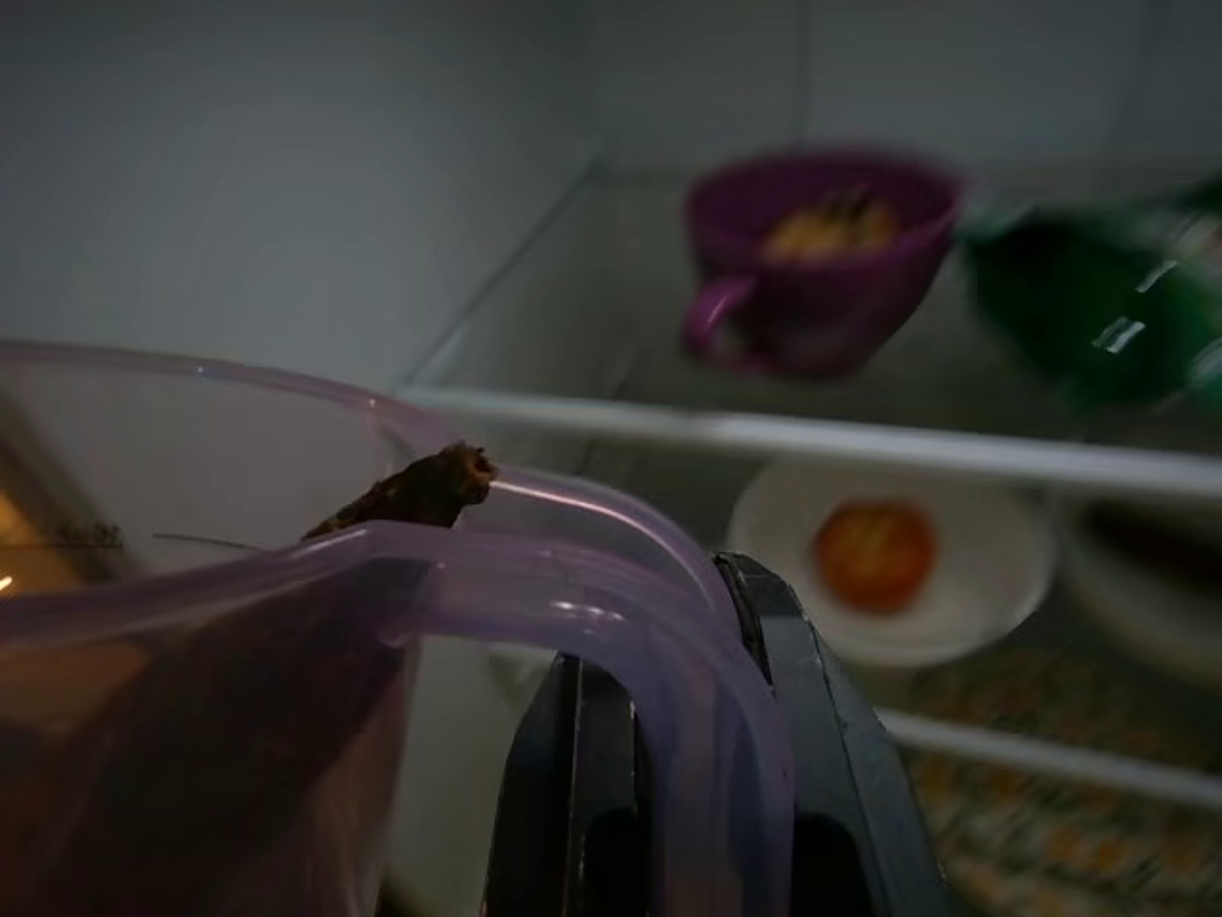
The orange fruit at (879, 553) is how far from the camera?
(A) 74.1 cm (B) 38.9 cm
(B)
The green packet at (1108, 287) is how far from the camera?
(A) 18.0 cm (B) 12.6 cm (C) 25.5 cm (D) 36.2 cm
(C)
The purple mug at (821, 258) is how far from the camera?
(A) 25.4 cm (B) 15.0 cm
(A)
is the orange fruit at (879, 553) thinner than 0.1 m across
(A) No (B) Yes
(B)
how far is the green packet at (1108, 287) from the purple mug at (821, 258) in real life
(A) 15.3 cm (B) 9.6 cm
(B)
